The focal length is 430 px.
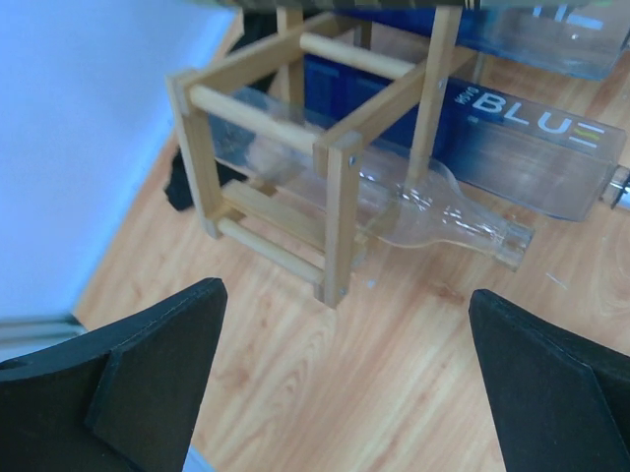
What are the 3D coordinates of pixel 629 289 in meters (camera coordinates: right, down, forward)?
(0.267, 0.045, 0.337)

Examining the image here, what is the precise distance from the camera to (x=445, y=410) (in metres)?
0.393

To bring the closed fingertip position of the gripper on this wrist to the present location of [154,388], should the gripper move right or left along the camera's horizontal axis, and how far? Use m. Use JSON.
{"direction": "left", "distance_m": 0.048}

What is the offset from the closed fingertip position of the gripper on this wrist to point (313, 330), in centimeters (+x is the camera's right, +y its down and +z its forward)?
(-1.2, 8.3, 31.4)

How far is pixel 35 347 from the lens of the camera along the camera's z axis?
23.49 inches

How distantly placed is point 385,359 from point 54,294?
474 mm

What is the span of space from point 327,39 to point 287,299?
27.7cm

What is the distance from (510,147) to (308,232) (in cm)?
16.3

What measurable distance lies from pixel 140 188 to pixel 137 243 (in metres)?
0.076

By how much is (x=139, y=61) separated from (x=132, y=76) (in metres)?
0.020

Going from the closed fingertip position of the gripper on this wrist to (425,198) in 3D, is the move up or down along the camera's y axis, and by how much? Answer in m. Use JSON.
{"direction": "up", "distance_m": 0.044}

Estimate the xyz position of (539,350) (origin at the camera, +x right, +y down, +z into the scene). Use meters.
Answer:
(0.050, 0.025, 0.090)

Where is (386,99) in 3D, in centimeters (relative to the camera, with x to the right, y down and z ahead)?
(4.1, -7.7, 23.9)

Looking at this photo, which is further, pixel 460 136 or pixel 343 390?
pixel 343 390

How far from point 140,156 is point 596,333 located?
0.575 metres

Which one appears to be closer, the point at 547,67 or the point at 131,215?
the point at 547,67

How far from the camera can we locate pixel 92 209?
1.925 feet

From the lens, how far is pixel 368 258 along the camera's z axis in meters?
0.444

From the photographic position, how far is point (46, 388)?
6.6 cm

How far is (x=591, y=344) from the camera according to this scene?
0.088 m

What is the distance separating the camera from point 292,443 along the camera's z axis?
45.8 cm

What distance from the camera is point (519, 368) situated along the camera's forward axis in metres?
0.101

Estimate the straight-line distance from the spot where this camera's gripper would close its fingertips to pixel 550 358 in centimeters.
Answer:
7.4

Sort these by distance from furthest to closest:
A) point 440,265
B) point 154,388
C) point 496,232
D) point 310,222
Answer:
point 440,265 → point 310,222 → point 496,232 → point 154,388

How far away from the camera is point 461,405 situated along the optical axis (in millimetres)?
387

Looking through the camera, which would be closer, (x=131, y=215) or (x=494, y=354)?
(x=494, y=354)

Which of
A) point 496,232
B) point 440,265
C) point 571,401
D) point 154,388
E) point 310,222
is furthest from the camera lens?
point 440,265
